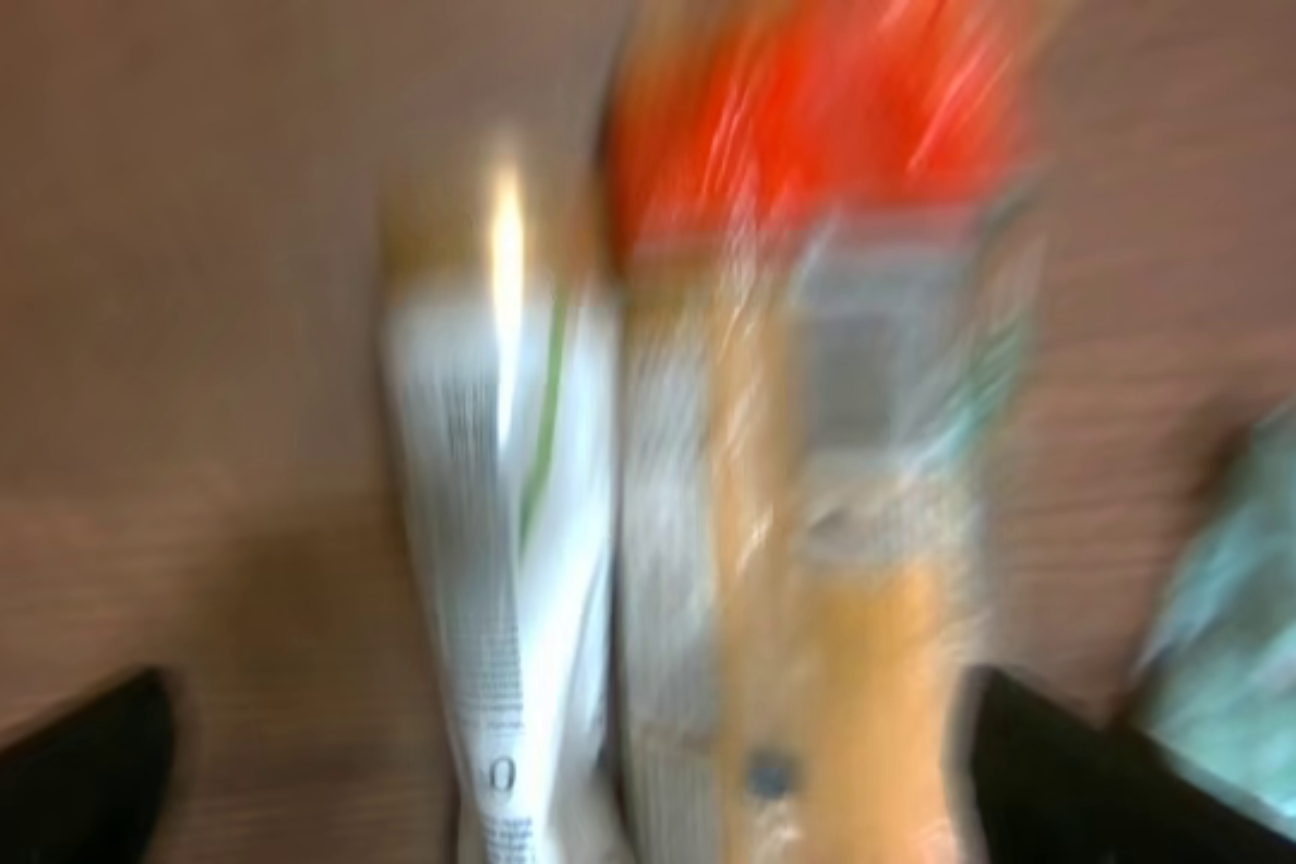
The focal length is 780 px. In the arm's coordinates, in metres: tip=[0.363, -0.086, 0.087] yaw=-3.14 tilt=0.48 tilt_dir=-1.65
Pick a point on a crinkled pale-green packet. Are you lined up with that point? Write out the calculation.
Crinkled pale-green packet: pixel (1237, 646)
Spot straight below the gripper: (543, 627)
Gap right in the image ≈ 0.166 m
Gap up in the image ≈ -0.012 m
Image right, in the arm's axes = (cos(yaw), sin(yaw)) = (cos(-3.14), sin(-3.14)) = (-1.000, -0.002)
Image up, in the arm's axes = (-sin(yaw), cos(yaw)) = (0.002, -1.000)
Move = gap right × image right + gap up × image up = 0.166 × (-1.000, -0.002) + (-0.012) × (0.002, -1.000) = (-0.166, 0.012) m
New position = tip + move = (0.363, -0.086) + (-0.166, 0.012) = (0.197, -0.074) m
Length of the move = √((-0.166)² + 0.012²) = 0.166 m
Lined up (within 0.02 m)? 0.166 ≥ 0.02, so no
